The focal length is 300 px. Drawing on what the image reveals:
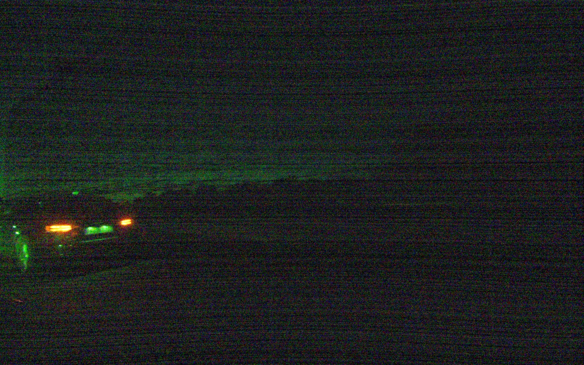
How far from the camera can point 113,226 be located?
5.29 m

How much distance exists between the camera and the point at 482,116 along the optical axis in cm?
4204

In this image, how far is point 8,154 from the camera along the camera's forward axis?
50743 mm

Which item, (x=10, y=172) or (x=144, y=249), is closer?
(x=144, y=249)

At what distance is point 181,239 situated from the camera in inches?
385

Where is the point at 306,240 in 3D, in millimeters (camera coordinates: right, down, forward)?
(291, 1044, 6241)

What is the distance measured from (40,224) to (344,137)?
1097 centimetres

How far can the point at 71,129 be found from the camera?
3770cm

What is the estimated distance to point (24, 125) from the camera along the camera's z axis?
148 ft

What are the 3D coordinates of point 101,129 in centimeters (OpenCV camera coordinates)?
(-2210, -651, 3452)

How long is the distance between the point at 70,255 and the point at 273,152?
18559mm

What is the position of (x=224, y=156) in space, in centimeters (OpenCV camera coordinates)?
(-509, -226, 2237)

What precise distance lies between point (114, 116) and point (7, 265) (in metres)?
30.0

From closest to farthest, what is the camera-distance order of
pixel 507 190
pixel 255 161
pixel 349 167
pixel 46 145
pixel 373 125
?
pixel 349 167, pixel 373 125, pixel 255 161, pixel 507 190, pixel 46 145

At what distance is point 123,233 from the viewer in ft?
17.8

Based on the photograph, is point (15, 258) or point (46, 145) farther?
point (46, 145)

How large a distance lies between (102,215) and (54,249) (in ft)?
2.74

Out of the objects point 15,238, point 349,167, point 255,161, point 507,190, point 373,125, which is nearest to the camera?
point 15,238

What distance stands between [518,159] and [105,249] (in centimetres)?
3703

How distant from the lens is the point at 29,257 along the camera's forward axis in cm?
561

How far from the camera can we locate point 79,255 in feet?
16.0

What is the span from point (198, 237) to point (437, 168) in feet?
118

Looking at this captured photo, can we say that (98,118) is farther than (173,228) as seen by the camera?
Yes
